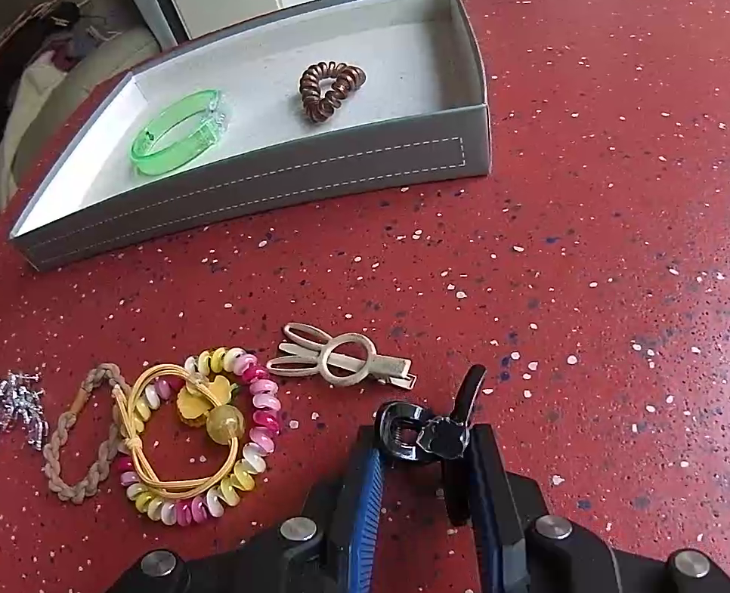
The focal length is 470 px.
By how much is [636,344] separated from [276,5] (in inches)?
43.38

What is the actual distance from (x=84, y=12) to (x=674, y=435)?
161.0cm

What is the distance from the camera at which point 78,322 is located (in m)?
0.217

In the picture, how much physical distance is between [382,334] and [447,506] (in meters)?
0.065

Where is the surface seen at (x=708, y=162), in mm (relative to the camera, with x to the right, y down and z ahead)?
(159, -67, 169)

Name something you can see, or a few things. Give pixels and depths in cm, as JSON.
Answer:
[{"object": "beige bunny clip", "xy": [344, 359], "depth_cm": 15.5}]

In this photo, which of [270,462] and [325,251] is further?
[325,251]

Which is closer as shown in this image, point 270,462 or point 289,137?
point 270,462

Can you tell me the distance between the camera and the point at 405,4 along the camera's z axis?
307 millimetres

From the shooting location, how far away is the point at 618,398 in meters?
0.124

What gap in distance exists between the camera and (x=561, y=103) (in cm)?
21.7

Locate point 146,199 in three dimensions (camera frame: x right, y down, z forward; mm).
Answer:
(-109, -49, 209)

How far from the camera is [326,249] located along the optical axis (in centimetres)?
19.3

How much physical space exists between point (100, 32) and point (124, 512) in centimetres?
132.4

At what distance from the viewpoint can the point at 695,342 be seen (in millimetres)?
125

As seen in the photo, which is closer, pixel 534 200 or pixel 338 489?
pixel 338 489

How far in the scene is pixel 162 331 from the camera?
0.193 metres

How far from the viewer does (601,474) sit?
0.113 metres
